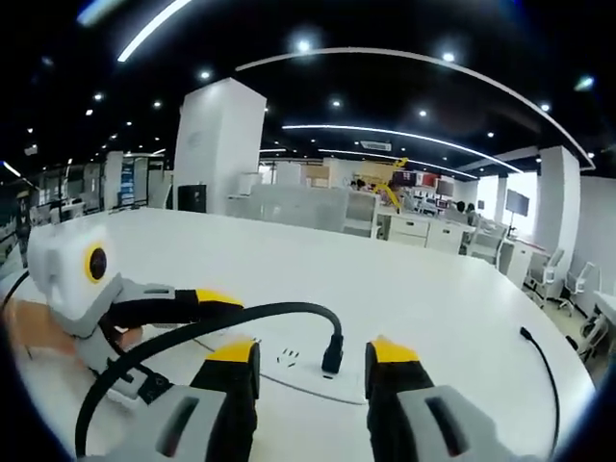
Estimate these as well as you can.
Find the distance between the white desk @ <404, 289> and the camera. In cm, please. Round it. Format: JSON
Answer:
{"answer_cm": 35}
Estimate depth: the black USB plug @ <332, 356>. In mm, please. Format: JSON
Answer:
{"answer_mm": 155}
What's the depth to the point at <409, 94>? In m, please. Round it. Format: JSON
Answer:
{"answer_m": 2.50}
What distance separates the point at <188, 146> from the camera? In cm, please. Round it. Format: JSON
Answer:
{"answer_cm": 245}
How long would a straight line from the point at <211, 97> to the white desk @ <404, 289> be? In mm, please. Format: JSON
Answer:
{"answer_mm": 3319}
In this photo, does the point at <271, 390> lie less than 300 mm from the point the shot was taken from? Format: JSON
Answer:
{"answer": true}
